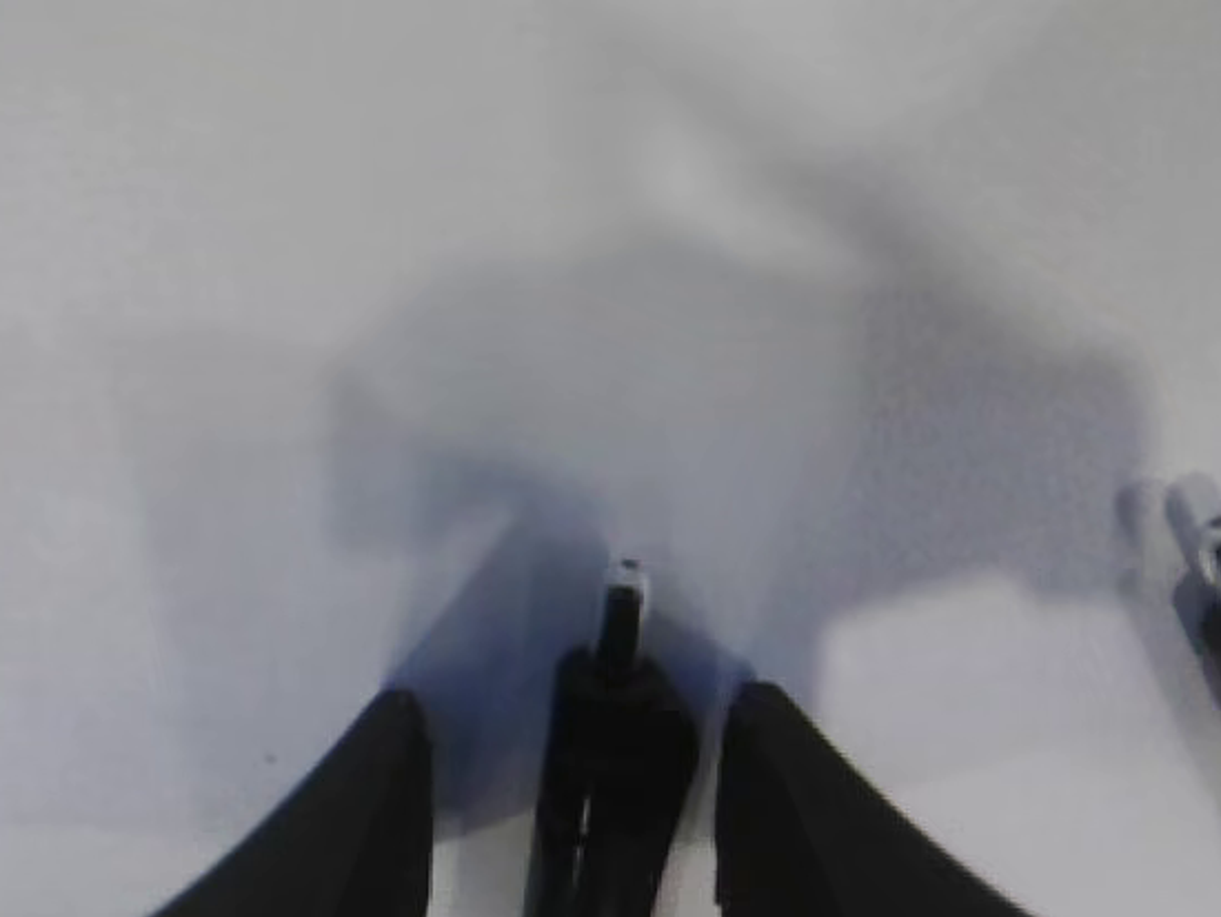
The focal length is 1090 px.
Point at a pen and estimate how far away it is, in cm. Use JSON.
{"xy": [620, 756], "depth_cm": 11.1}
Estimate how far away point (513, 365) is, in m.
0.107
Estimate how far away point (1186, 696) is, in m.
0.120
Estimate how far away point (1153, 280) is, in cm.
10.5
